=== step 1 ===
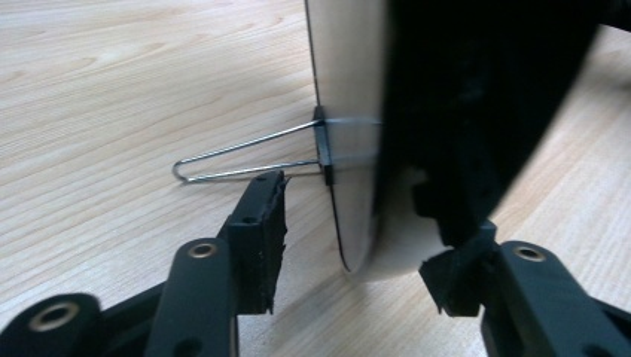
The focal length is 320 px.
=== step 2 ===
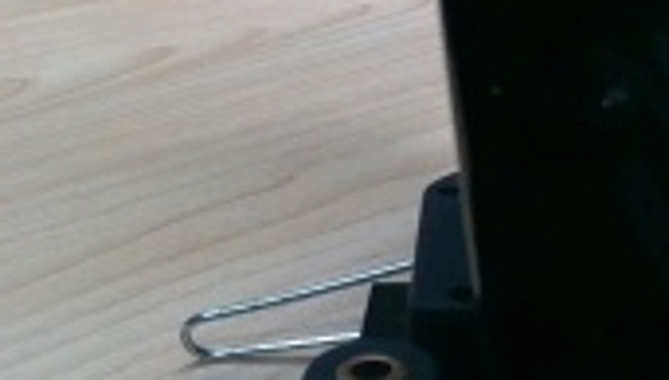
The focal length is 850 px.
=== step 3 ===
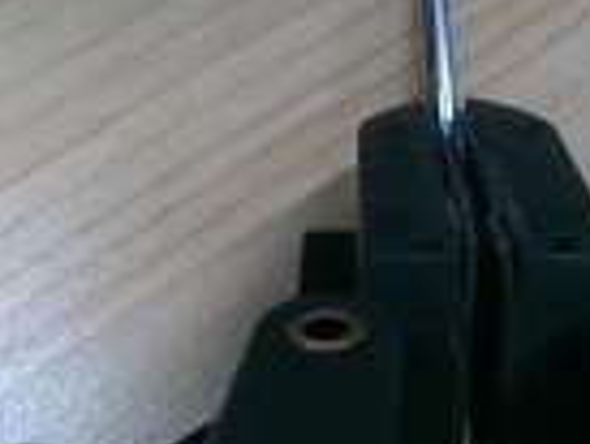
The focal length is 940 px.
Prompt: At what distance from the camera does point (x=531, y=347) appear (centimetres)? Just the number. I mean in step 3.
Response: 7.5

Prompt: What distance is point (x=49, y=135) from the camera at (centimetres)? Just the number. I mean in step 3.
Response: 12.5

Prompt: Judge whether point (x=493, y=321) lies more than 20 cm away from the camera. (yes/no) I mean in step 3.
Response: no

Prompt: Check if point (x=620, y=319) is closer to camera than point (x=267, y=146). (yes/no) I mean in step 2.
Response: yes

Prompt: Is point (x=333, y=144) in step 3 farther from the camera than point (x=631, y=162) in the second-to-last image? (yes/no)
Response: yes

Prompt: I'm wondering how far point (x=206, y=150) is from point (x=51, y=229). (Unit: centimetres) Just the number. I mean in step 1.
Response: 7.4

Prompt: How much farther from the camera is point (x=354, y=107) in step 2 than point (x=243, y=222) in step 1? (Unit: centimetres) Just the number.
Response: 21.1

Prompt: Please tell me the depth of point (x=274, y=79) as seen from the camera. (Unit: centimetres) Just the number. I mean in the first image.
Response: 23.0

